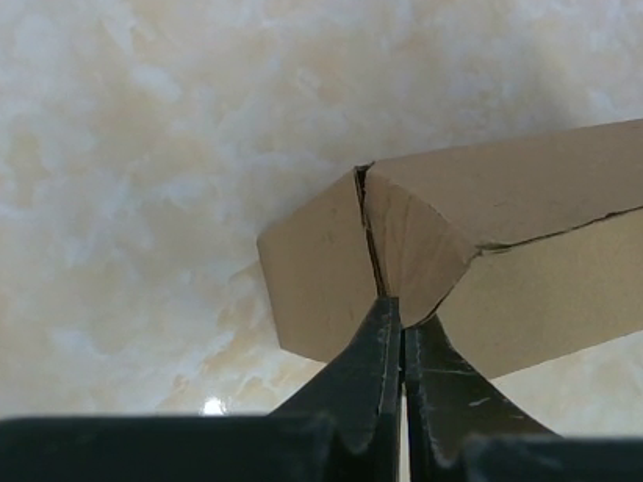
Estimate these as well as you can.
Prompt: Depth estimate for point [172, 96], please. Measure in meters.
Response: 0.329 m

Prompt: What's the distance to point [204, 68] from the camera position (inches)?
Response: 13.2 in

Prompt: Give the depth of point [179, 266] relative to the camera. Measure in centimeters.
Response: 32.2 cm

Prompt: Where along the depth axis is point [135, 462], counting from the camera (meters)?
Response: 0.035 m

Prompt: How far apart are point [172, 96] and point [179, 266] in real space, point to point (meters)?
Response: 0.089 m

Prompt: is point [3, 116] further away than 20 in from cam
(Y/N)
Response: N

